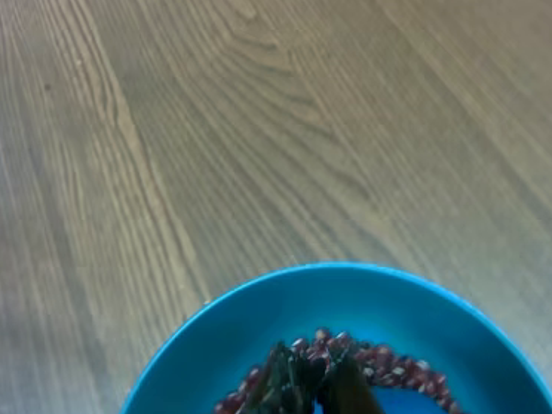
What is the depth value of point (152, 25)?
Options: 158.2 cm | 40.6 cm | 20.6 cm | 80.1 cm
40.6 cm
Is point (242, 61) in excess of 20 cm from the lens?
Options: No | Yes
Yes
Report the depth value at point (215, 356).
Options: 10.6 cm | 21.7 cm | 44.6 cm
21.7 cm
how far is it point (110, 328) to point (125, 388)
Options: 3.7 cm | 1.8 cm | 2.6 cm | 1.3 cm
3.7 cm
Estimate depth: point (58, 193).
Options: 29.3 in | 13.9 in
13.9 in
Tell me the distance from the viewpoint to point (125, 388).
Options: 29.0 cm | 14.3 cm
29.0 cm
